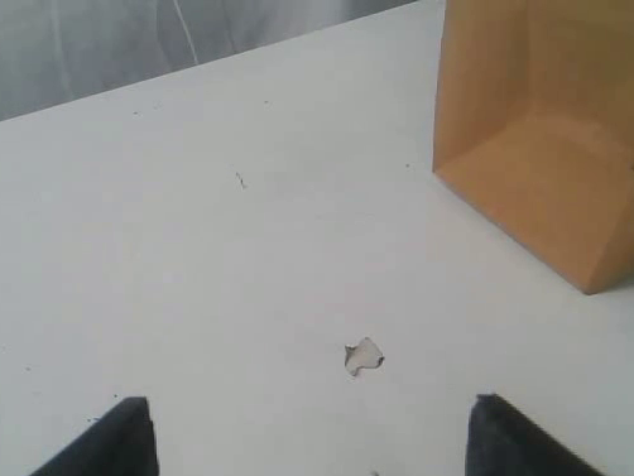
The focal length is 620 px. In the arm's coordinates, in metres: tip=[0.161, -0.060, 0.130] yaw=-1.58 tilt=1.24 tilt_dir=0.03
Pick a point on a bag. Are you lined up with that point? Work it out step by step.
Bag: at (570, 140)
Spot straight below the gripper: below the image
Gap right in the image ≈ 0.117 m
Gap up in the image ≈ 0.191 m
Image right, in the arm's axes = (cos(yaw), sin(yaw)) = (cos(-1.58), sin(-1.58)) = (-0.009, -1.000)
Image up, in the arm's axes = (-sin(yaw), cos(yaw)) = (1.000, -0.009)
Move = gap right × image right + gap up × image up = 0.117 × (-0.009, -1.000) + 0.191 × (1.000, -0.009) = (0.190, -0.119) m
Target = tip + move = (0.161, -0.060) + (0.190, -0.119) = (0.351, -0.179) m
Distance to move = √(0.190² + (-0.119)²) = 0.224 m
Lined up (within 0.02 m)? 0.224 ≥ 0.02, so no
